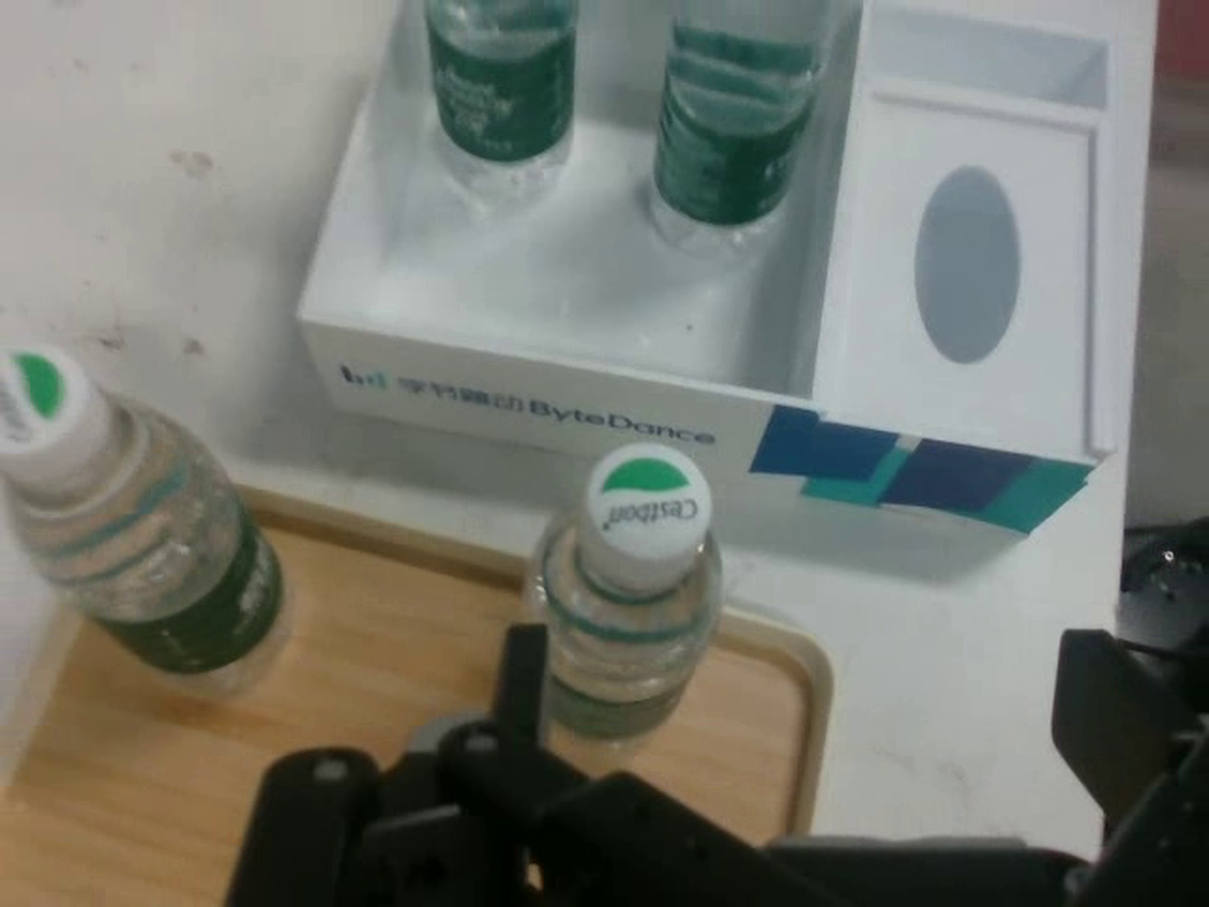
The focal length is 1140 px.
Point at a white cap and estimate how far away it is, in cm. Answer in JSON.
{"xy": [648, 505], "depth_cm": 27.9}
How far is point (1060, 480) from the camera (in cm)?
43.5
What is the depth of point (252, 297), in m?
0.516
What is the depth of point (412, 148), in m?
0.537
